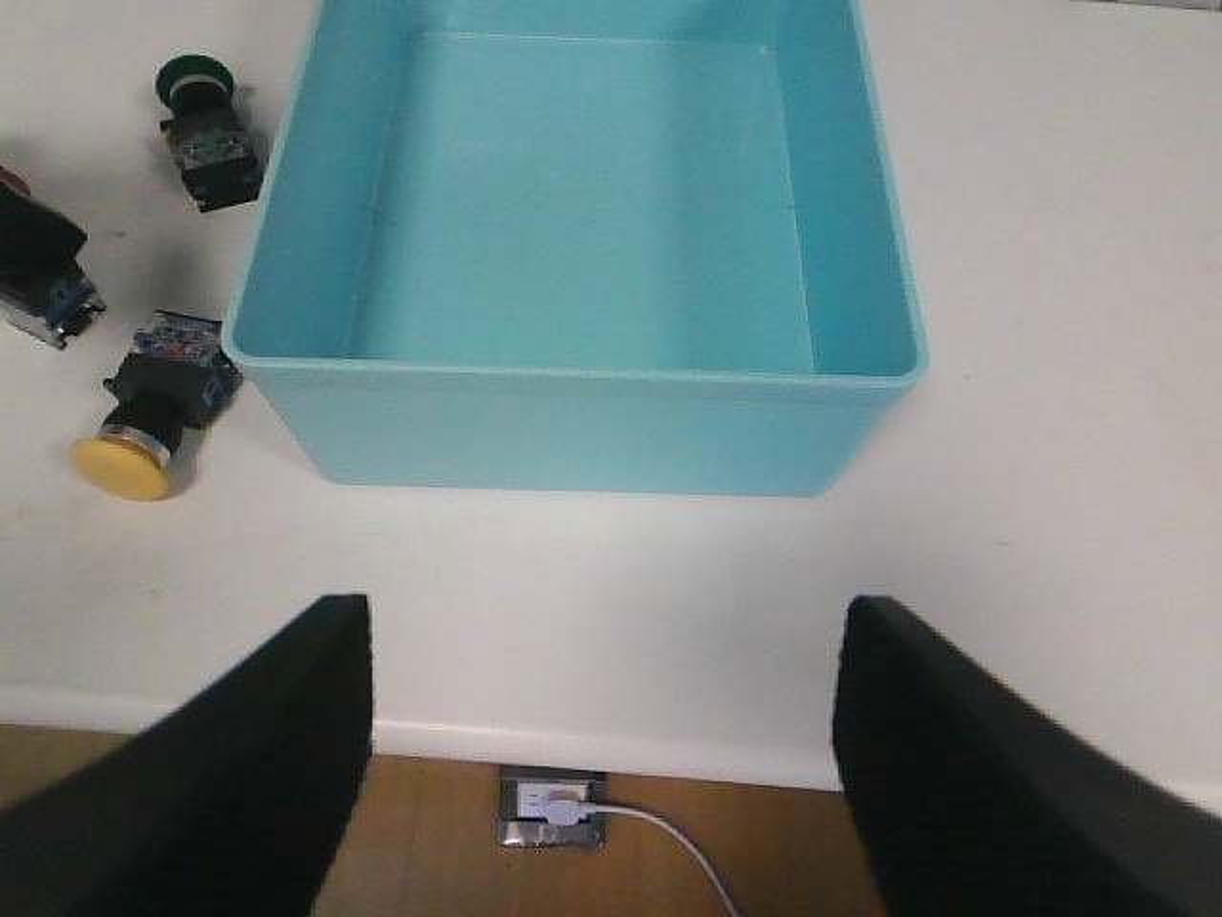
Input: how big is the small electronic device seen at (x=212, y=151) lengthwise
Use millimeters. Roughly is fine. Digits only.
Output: 81
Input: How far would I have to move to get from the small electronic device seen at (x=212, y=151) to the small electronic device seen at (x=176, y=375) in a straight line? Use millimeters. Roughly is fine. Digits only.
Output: 132
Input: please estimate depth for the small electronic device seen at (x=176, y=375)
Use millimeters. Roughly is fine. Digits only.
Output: 396
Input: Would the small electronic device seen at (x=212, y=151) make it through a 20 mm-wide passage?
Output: nope
